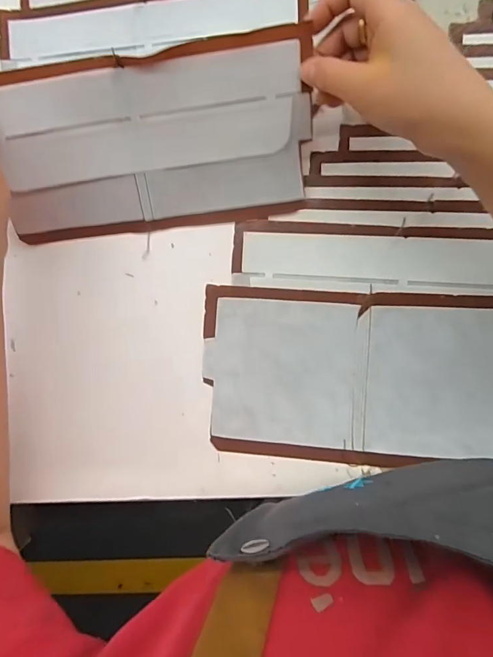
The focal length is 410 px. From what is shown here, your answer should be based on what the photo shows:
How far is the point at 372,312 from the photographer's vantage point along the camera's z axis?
0.30m

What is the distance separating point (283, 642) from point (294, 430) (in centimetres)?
14.3

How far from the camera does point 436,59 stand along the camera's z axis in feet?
0.64

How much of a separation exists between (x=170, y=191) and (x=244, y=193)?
0.188 feet

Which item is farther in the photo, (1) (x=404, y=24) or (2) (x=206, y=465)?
(2) (x=206, y=465)

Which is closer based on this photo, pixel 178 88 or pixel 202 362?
pixel 178 88

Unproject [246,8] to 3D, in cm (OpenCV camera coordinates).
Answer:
(0.1, -24.2, 27.9)

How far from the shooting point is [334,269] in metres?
0.30

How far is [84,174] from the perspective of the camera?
28.7 centimetres

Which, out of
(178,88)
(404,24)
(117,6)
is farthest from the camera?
(117,6)

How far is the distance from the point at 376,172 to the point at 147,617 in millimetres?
308

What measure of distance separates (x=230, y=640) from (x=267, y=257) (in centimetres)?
21.8

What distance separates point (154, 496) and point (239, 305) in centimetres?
15.9

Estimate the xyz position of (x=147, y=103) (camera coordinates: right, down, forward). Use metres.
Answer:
(-0.068, -0.155, 0.257)

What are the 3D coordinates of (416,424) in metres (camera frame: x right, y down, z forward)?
(0.119, 0.065, 0.312)

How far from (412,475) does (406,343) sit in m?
0.09

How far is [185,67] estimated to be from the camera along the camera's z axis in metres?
0.24

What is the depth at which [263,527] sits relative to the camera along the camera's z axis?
233 mm

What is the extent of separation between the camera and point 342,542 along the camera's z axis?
8.57 inches

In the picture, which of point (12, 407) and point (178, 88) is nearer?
point (178, 88)

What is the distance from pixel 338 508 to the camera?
236mm

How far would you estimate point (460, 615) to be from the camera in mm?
182

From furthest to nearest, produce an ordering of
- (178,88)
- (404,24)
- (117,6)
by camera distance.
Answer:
(117,6), (178,88), (404,24)
